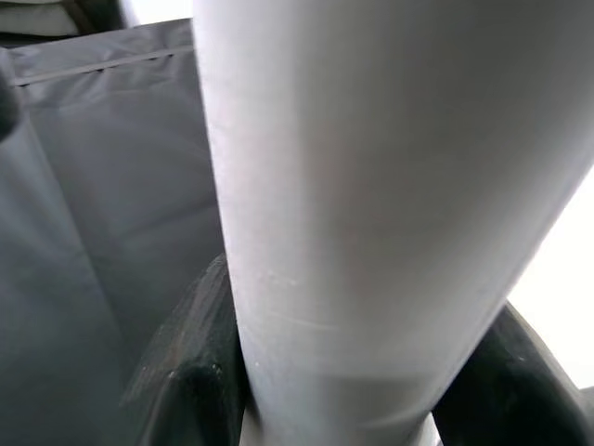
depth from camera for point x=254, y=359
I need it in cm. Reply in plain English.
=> Point x=254, y=359 appears at a camera distance of 6.2 centimeters.
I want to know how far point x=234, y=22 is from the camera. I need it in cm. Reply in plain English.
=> Relative to the camera, point x=234, y=22 sits at a depth of 4.2 centimeters.
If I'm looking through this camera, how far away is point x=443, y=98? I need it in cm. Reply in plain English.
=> Along the camera's viewing axis, point x=443, y=98 is 4.4 centimeters out.
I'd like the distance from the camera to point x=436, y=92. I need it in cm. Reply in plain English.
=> From where the picture was taken, point x=436, y=92 is about 4.3 centimeters away.
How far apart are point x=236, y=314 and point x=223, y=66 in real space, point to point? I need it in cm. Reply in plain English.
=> In the real scene, point x=236, y=314 and point x=223, y=66 are separated by 4.0 centimeters, point to point.
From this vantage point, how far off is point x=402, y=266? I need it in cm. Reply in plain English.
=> The estimated depth of point x=402, y=266 from the camera is 5.5 centimeters.
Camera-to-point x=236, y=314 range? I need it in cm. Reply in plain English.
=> The camera sees point x=236, y=314 at a depth of 6.5 centimeters.
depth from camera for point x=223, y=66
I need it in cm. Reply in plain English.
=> Along the camera's viewing axis, point x=223, y=66 is 4.7 centimeters out.
